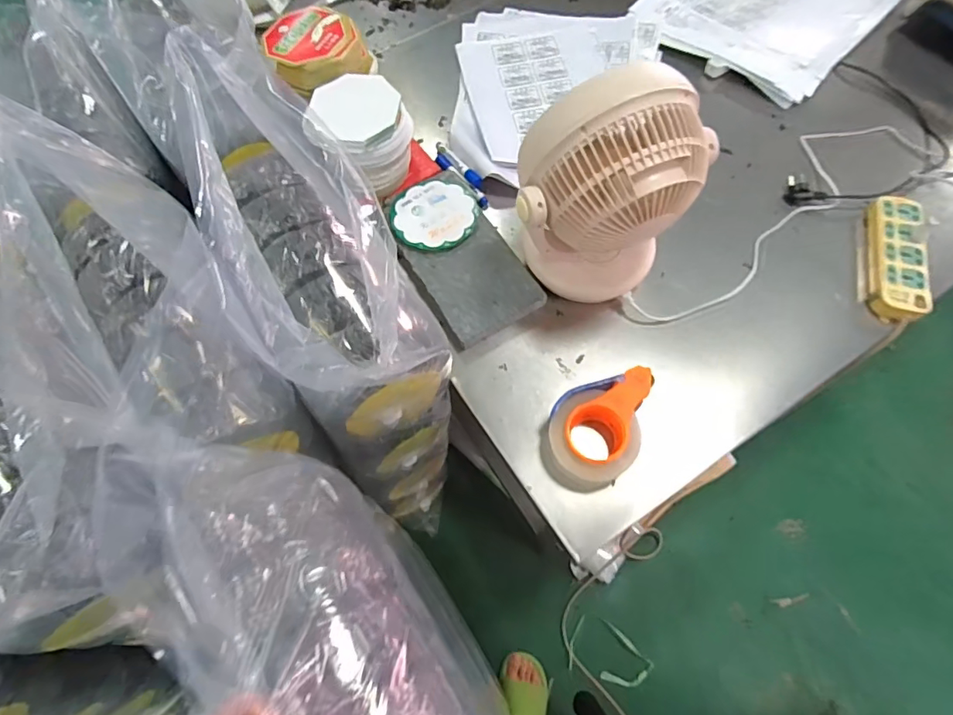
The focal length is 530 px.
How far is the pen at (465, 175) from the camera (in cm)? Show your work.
Opposite edges: (437, 153), (489, 204)
Physical size across the view ≈ 12.7 cm
Size in pixels = √((489 − 437)² + (204 − 153)²) = 73 px
Depth = focal length × physical size / size in pixels = 530 × 12.7 / 73 = 92.2 cm
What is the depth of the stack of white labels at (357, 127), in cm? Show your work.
Opposite edges: (323, 84), (400, 186)
Physical size across the view ≈ 20.5 cm
Size in pixels = √((400 − 323)² + (186 − 84)²) = 128 px
Depth = focal length × physical size / size in pixels = 530 × 20.5 / 128 = 84.9 cm
